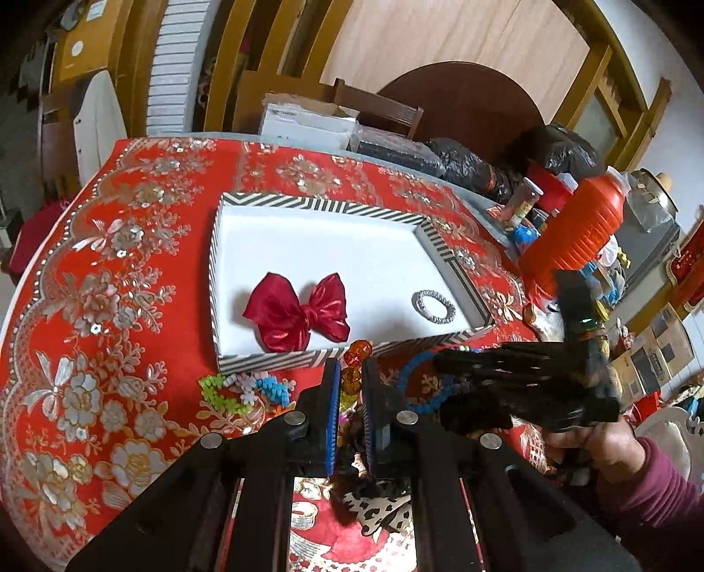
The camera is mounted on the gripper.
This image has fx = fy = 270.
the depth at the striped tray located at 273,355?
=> 194 mm
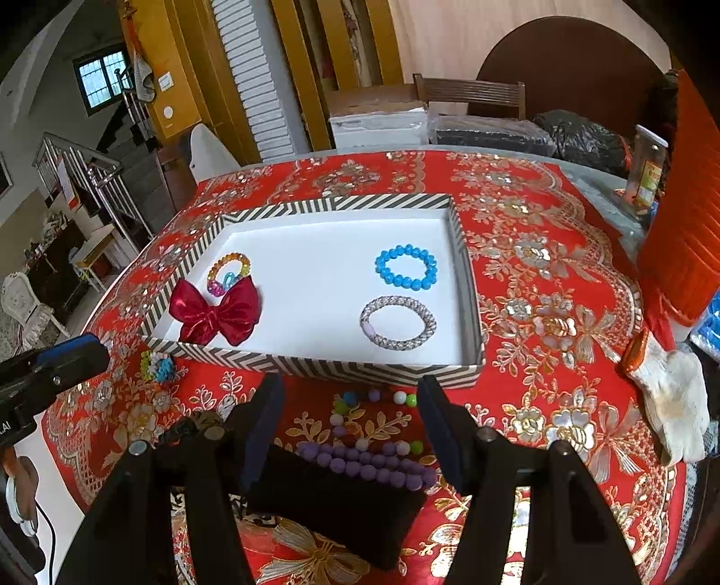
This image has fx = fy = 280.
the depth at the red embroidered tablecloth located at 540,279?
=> 232 mm
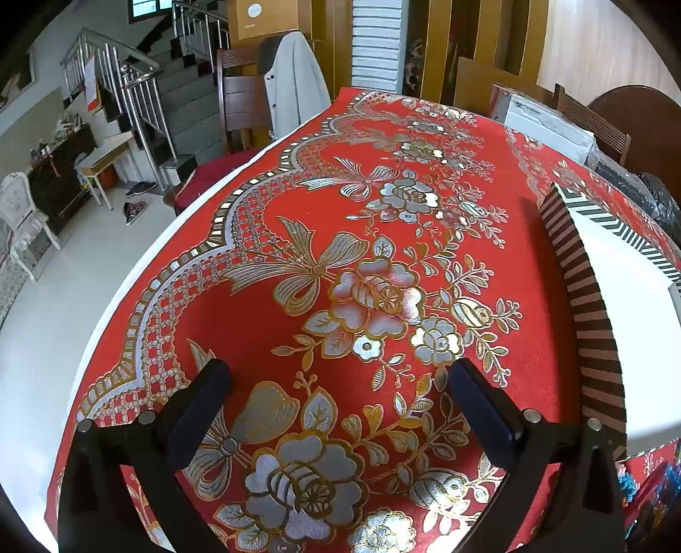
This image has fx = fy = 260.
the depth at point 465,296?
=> 138 mm
